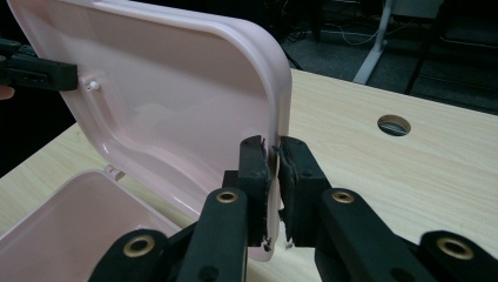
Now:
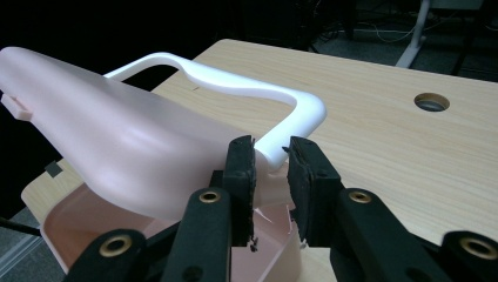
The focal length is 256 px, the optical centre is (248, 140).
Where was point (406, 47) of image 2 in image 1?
[370, 51]
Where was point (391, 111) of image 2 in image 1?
[355, 134]
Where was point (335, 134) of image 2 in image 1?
hidden
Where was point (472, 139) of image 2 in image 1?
[432, 167]
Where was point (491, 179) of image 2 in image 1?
[449, 212]
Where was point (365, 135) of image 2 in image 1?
[329, 162]
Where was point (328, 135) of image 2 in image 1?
hidden
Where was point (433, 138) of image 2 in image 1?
[396, 165]
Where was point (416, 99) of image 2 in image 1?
[379, 121]
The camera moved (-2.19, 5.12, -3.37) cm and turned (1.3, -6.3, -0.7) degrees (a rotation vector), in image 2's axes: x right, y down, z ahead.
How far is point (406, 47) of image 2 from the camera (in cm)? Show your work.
In image 1: (370, 51)
Lens distortion: small
With the camera's turn undone = (370, 51) rotated by (-1.3, 6.3, 0.7) degrees = (407, 54)
Shift in y = 54 - 47 = 7 px, too small to triangulate
Depth by eye ~ 160.0 cm
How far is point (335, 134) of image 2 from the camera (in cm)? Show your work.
In image 1: hidden, so can't triangulate
Depth by eye ~ 41.4 cm
